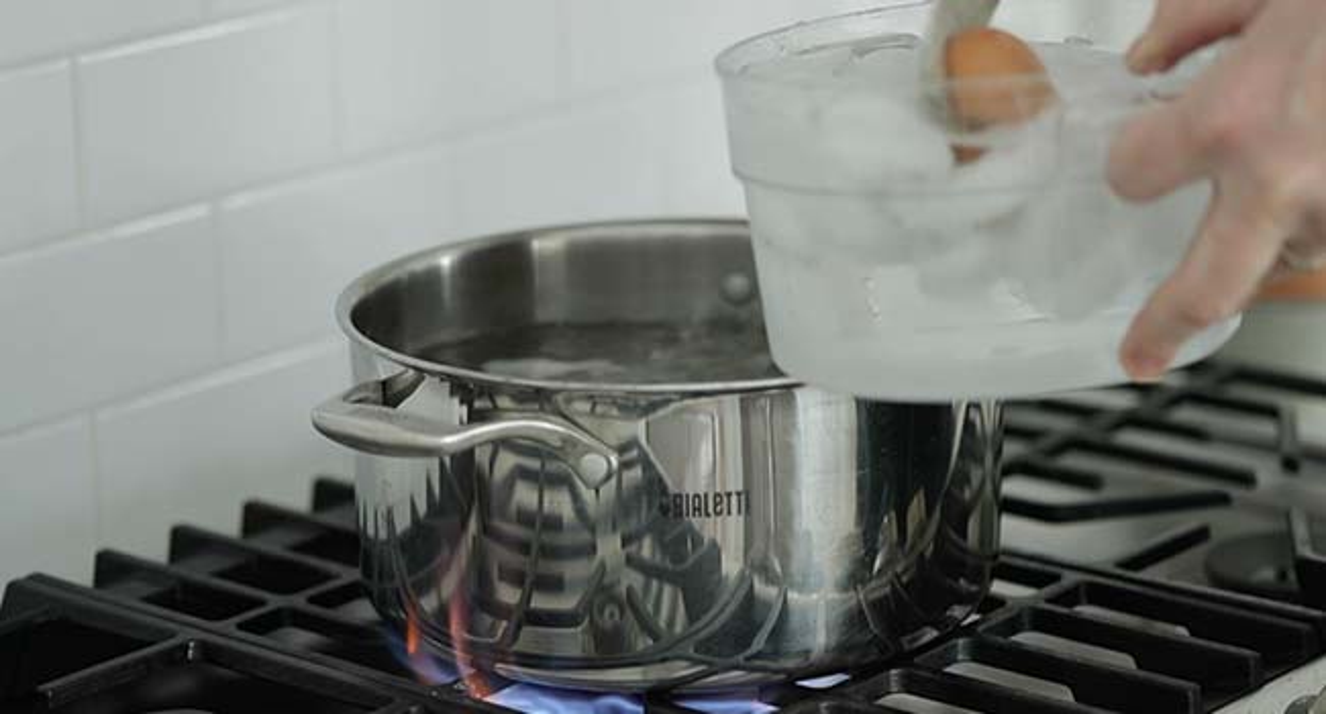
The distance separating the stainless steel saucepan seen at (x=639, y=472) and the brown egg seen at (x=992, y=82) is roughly 0.23 metres.
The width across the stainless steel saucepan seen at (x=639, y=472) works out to 0.26 metres.
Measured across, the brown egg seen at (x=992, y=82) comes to 0.05 metres.
